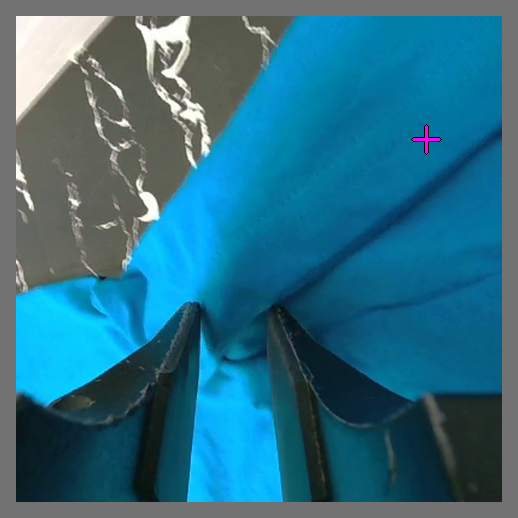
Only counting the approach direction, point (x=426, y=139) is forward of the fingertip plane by 12 mm.
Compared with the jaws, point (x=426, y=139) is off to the right.
